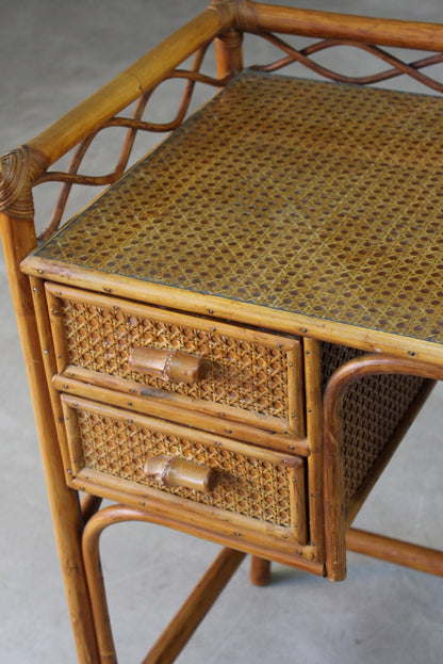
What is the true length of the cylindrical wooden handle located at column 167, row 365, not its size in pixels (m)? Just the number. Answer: 0.08
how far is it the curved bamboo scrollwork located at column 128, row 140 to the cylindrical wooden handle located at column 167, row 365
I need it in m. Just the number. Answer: 0.37
